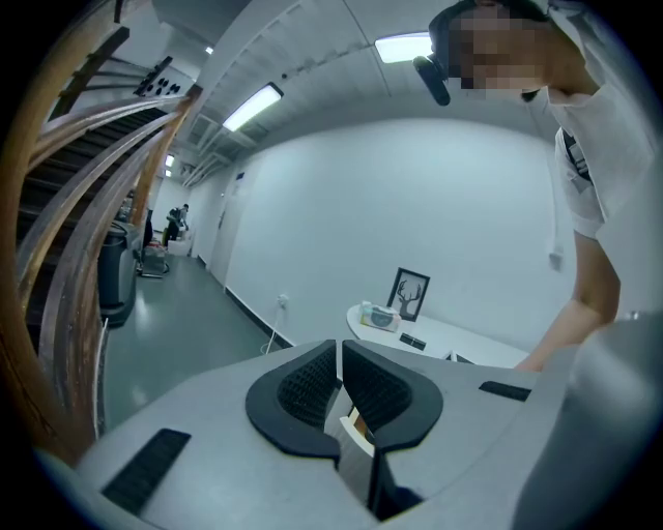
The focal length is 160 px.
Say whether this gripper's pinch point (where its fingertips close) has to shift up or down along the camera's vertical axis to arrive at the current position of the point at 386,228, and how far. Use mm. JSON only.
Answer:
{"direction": "up", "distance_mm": 285}

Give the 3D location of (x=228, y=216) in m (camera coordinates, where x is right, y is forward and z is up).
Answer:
(-1.707, 2.122, 0.758)

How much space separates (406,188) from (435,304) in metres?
0.731

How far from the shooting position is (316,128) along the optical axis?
1.404m

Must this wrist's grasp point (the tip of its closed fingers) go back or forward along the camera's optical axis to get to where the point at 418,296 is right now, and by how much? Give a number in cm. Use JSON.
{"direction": "forward", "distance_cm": 49.6}

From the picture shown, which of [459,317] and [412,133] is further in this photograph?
[412,133]

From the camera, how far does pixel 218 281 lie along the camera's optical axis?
2.081 meters

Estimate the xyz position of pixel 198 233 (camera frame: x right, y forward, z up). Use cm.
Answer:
(-333.9, 301.8, 76.1)

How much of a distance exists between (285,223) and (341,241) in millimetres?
643

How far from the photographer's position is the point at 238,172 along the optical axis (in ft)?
7.278

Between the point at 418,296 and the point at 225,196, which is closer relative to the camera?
the point at 418,296

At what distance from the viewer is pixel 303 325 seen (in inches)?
46.74

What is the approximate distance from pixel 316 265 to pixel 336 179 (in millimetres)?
713

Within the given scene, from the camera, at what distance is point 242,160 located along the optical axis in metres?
2.233

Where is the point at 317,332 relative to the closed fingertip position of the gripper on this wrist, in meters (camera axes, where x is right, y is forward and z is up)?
(-0.155, 1.005, -0.457)

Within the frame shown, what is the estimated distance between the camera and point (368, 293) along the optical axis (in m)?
0.965

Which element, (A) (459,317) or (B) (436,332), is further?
(A) (459,317)

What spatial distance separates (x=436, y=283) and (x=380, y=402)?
0.890 m

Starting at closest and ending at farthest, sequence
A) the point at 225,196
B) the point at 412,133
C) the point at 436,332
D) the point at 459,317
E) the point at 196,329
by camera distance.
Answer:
the point at 436,332 < the point at 459,317 < the point at 412,133 < the point at 196,329 < the point at 225,196

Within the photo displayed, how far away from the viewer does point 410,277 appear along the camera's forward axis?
59.4cm

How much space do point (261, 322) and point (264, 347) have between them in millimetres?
310

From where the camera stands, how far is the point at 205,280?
2006mm

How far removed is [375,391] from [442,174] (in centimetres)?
116.2

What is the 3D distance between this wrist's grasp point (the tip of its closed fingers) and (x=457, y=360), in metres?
0.179

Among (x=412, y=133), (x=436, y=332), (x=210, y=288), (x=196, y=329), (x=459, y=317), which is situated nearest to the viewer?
(x=436, y=332)

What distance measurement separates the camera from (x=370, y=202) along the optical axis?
1017 millimetres

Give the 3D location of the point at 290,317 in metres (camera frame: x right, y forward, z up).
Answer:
(-0.393, 1.260, -0.444)
